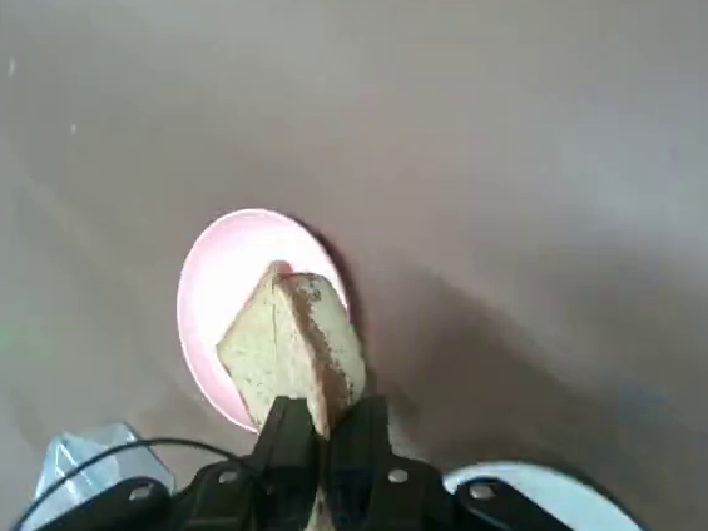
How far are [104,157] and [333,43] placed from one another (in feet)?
1.096

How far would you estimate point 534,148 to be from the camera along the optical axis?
324 millimetres

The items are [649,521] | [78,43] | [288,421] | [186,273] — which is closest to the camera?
[288,421]

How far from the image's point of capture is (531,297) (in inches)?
13.03

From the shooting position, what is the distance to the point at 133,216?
0.554 m

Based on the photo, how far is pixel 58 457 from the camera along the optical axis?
1.709 ft

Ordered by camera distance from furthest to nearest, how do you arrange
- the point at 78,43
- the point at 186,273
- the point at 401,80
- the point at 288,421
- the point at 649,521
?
the point at 78,43, the point at 186,273, the point at 401,80, the point at 649,521, the point at 288,421

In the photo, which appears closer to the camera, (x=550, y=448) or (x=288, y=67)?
(x=550, y=448)

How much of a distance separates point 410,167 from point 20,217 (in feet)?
1.981

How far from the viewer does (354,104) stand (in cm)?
39.5

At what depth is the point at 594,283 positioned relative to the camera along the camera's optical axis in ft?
1.015

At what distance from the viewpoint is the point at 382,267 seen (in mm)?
391

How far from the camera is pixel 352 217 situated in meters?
0.402

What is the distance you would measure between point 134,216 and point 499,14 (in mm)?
430

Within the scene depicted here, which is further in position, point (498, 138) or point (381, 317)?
point (381, 317)

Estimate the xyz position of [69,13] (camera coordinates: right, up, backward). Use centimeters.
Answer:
(-34.8, 30.9, -59.5)

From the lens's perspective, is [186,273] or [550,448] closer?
[550,448]

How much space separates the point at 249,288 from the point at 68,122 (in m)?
0.365

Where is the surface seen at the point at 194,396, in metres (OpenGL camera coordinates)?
(-0.170, -0.140, -0.518)

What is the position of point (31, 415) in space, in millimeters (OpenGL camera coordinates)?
(-471, -219, -708)

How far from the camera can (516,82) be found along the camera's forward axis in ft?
1.076

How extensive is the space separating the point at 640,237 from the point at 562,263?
0.049m

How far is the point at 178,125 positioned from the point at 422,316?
0.326m
